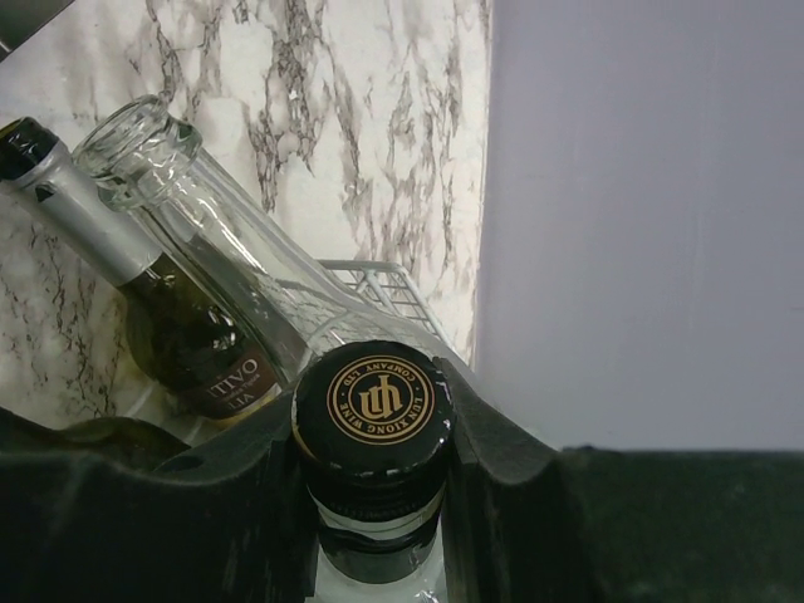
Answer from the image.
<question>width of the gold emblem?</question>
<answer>About 1.9 centimeters.</answer>
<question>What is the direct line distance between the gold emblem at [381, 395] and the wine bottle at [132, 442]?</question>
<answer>About 17.9 centimeters.</answer>
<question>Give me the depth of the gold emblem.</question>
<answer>About 9.0 centimeters.</answer>
